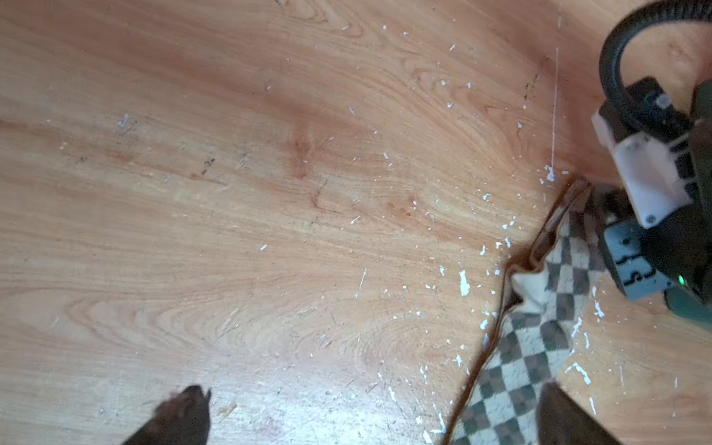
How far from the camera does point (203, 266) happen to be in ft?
0.708

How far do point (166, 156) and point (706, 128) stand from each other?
0.298 metres

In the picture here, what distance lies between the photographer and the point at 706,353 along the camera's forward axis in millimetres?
418

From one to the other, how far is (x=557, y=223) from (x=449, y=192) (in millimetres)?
126

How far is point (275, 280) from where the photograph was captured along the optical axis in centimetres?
23.1

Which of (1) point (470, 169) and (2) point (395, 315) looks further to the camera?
(1) point (470, 169)

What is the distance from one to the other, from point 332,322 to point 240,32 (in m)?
0.194

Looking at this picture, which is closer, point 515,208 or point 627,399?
point 515,208

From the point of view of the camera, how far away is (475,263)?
11.41 inches

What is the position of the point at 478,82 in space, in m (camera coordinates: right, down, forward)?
(0.109, -0.117, 0.293)

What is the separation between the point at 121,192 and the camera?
201 millimetres

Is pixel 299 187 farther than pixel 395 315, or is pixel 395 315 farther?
pixel 395 315

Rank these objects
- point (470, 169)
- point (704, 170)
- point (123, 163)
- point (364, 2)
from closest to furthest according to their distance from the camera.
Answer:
point (704, 170), point (123, 163), point (364, 2), point (470, 169)

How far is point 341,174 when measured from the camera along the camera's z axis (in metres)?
0.248

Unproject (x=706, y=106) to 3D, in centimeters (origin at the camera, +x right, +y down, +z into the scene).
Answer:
(43.4, -13.4, 39.7)

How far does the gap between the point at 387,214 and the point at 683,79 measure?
45.4cm

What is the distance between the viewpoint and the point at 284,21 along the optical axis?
9.16 inches

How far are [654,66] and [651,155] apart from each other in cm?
25.4

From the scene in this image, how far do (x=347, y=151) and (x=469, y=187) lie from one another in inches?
4.46

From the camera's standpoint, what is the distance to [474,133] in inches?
11.46

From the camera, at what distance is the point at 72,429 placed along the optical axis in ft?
0.636

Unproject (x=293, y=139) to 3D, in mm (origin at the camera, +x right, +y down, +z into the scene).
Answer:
(-43, -54, 235)

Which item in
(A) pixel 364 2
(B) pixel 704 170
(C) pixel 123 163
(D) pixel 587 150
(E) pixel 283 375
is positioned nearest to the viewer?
(B) pixel 704 170
